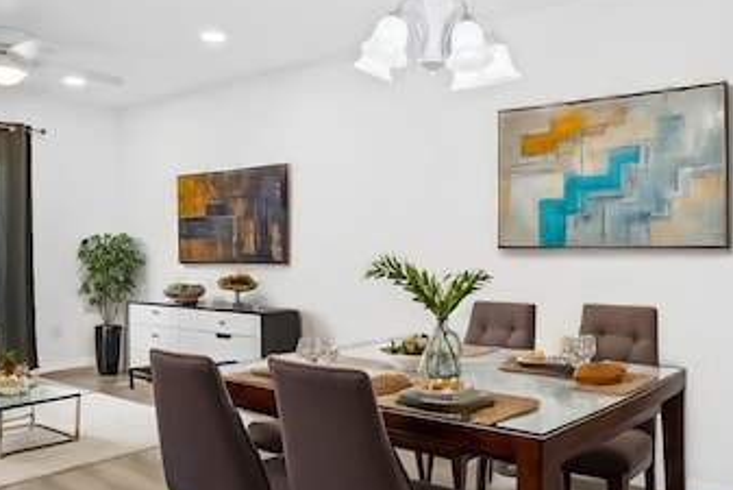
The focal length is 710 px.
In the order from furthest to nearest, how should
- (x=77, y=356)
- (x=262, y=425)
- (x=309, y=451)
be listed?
(x=77, y=356) → (x=262, y=425) → (x=309, y=451)

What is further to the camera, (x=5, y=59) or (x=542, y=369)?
(x=5, y=59)

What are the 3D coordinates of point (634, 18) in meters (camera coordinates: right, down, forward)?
(1.41, -1.19, 3.64)

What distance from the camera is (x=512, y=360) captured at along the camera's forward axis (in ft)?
9.14

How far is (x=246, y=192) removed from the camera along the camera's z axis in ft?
19.8

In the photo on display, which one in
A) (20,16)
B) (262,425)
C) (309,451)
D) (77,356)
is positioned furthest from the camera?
(77,356)

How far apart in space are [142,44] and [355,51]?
4.79 ft

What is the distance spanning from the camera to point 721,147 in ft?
10.8

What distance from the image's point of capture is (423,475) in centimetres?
341

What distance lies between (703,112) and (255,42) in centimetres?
301

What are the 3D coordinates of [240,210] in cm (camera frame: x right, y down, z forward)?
(-103, -29, 613)

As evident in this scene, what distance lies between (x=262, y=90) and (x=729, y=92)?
3743mm

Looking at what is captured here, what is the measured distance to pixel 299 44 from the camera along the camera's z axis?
16.5 feet

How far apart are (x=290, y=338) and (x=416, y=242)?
143 cm

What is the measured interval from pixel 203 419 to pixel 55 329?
5.71m

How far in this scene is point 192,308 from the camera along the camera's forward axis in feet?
20.3

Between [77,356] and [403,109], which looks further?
[77,356]

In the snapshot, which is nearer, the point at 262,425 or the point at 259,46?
the point at 262,425

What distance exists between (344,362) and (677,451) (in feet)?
4.16

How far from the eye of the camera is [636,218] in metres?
3.56

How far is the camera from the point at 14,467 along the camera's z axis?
4.18 meters

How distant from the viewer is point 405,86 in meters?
4.78

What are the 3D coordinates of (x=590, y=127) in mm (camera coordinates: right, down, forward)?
(1210, -633, 3733)
